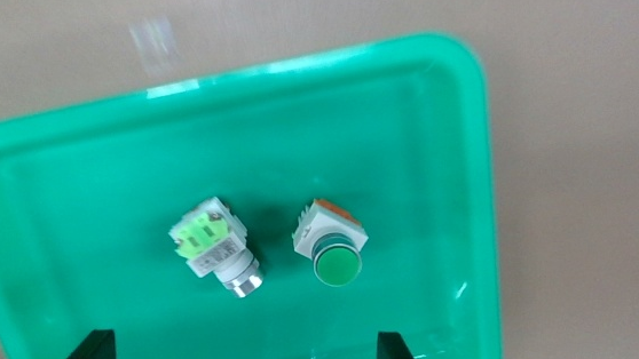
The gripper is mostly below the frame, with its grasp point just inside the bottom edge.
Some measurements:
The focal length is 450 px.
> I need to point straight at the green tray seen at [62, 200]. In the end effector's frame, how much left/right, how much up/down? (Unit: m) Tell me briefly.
You'd move 0.135 metres to the left and 0.032 metres up.
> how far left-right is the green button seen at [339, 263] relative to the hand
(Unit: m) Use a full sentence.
The arm's lateral step to align the jaws with the green button seen at [339, 263] is 0.048 metres to the right.
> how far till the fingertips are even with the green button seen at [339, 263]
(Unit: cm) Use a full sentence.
Along the gripper's pointing direction, the green button seen at [339, 263] lies ahead of the fingertips by 10.1 centimetres.
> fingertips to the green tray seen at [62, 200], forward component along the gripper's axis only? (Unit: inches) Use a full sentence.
Measured along the approach axis, the fingertips are short of the green tray seen at [62, 200] by 5.4 inches.
